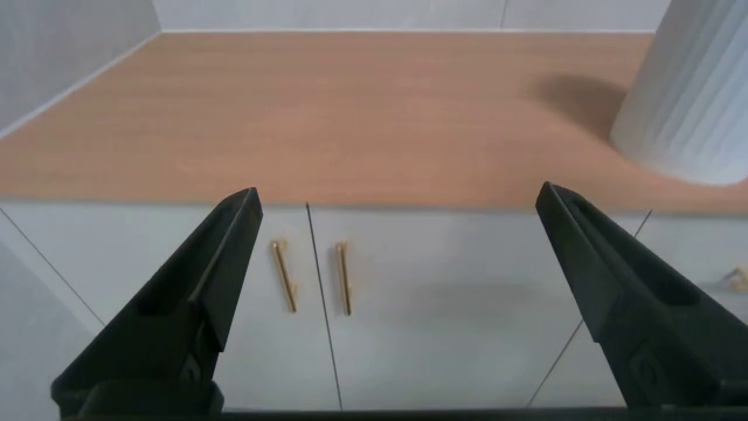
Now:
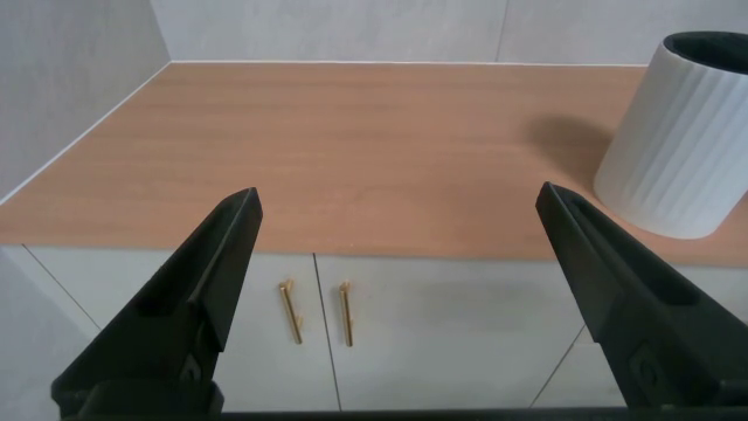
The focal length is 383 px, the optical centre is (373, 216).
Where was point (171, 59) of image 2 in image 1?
[162, 28]
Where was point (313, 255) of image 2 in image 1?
[307, 207]
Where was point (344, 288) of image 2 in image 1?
[341, 246]
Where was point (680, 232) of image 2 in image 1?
[708, 179]
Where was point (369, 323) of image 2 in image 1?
[369, 290]
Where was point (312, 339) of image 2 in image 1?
[307, 308]
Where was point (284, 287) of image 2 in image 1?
[276, 244]
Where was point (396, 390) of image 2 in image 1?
[399, 369]
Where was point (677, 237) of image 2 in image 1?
[704, 186]
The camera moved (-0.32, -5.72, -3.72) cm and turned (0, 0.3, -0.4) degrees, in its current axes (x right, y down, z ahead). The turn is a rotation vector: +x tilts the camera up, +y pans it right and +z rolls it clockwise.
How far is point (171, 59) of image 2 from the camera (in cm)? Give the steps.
Same point in image 1: (162, 28)
Lens distortion: small
Corrected for the turn = (162, 28) rotated by (0, -0.3, 0.4) degrees = (161, 26)
Parallax in y = 26 − 59 = -33 px
Pixels from centre = 26 − 216 = -190 px
Depth = (focal length × move down − pixels from centre × move ahead) ÷ parallax = (383 × (-5.72) − (-190) × (-3.72)) ÷ (-33) = (-2190.76 − 706.8) ÷ (-33) = -2897.56 ÷ (-33) = 87.8 cm
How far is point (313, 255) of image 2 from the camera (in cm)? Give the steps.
Same point in image 1: (307, 207)
Lens distortion: small
Corrected for the turn = (307, 207) rotated by (0, -0.3, 0.4) degrees = (305, 207)
Parallax in y = 207 − 255 = -48 px
Pixels from centre = 207 − 216 = -9 px
Depth = (focal length × move down − pixels from centre × move ahead) ÷ parallax = (383 × (-5.72) − (-9) × (-3.72)) ÷ (-48) = (-2190.76 − 33.48) ÷ (-48) = -2224.24 ÷ (-48) = 46.3 cm
